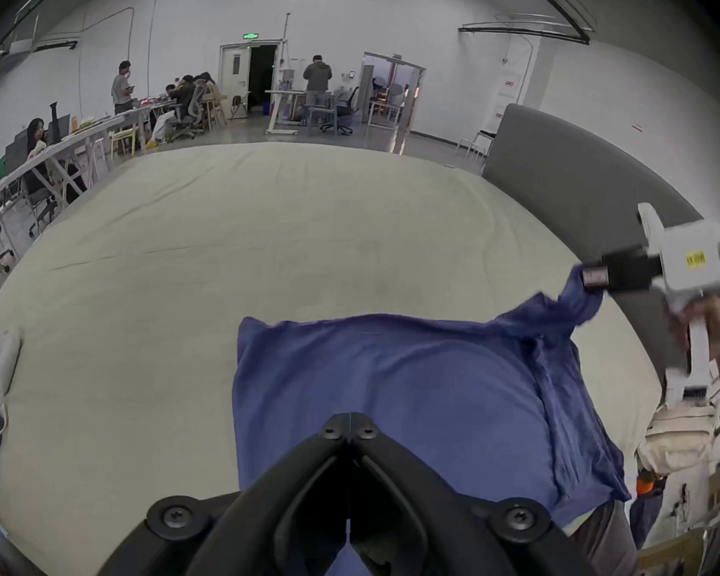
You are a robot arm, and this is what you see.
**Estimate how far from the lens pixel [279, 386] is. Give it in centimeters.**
around 23.1 centimeters

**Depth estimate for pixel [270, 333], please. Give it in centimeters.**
around 26.7 centimeters

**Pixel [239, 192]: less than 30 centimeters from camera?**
nope

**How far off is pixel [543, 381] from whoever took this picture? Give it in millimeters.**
around 208 millimeters

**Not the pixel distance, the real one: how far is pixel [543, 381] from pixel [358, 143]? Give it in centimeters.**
around 438.4 centimeters

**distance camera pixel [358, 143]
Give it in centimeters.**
around 376.8 centimeters

